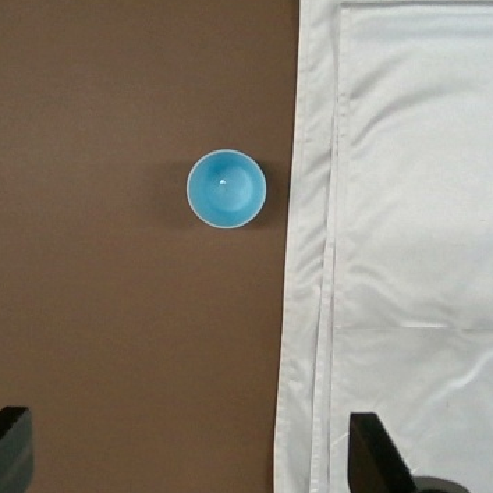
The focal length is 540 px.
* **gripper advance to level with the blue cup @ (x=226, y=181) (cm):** 44
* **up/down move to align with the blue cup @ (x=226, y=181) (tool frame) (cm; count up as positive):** 8
